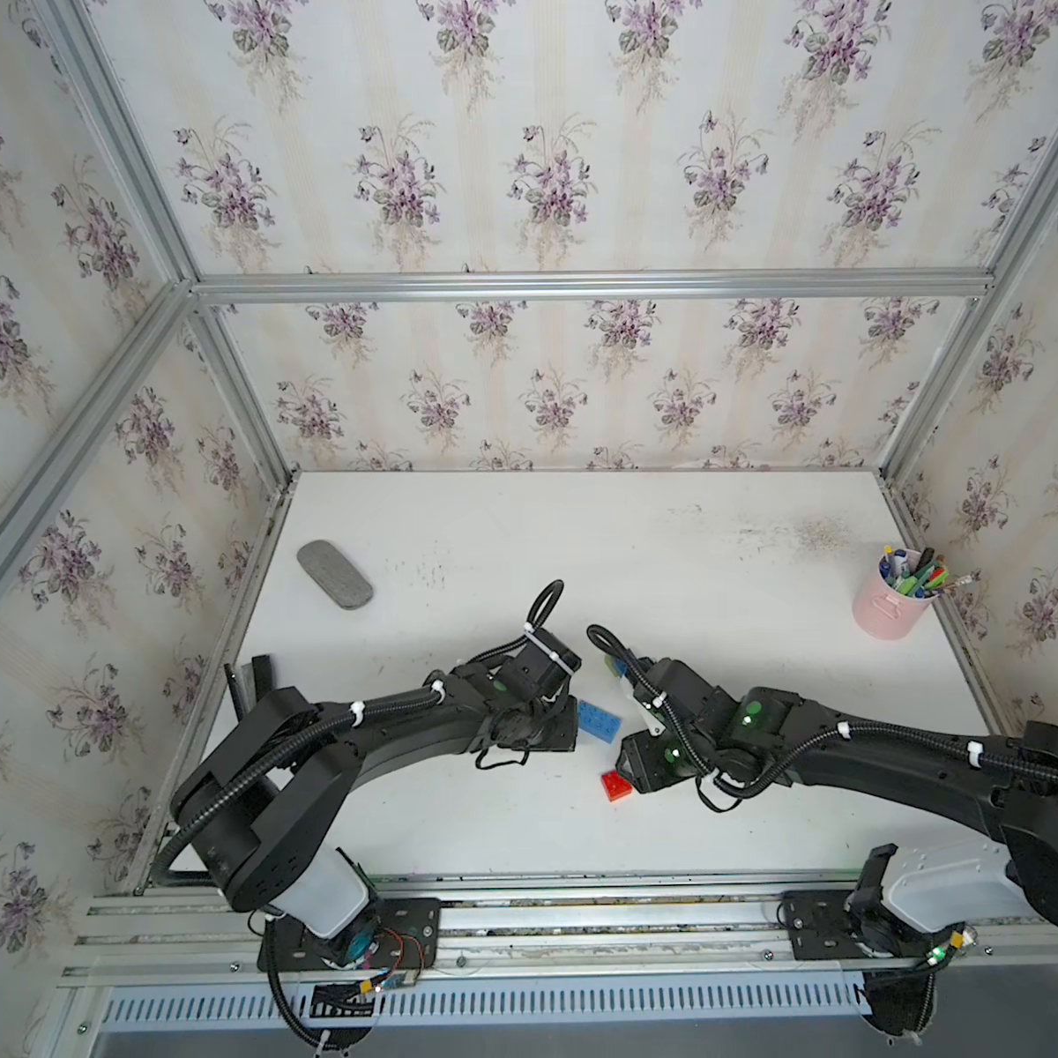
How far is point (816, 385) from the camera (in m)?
1.136
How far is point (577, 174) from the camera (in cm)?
88.2
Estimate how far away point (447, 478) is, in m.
1.236
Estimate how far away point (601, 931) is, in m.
0.757
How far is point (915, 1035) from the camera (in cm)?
68.8
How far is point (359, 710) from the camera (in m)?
0.490
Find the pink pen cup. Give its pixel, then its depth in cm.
(882, 610), 94.5 cm
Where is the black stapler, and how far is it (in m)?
(250, 683), 0.914 m
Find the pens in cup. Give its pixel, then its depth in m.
(903, 570), 0.963 m
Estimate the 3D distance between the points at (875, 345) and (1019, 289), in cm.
20.4
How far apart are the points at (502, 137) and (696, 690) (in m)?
0.736
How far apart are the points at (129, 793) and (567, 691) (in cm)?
59.6
